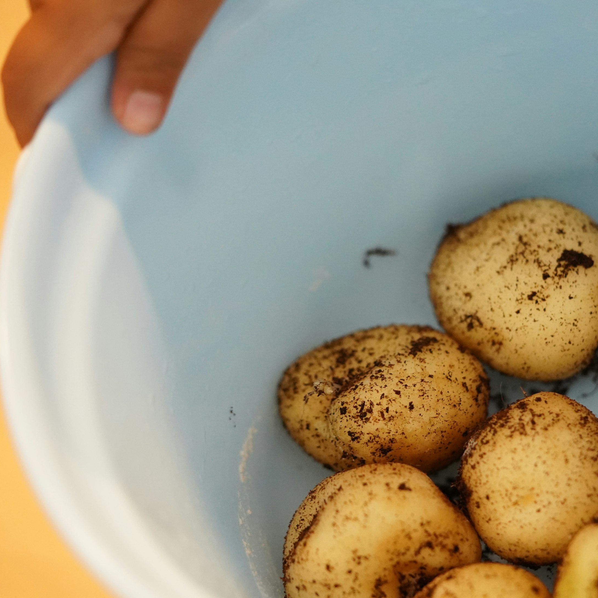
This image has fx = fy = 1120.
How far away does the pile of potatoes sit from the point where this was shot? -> 294mm.
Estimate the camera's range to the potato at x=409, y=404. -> 314mm.
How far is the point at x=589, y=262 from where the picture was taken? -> 332mm.
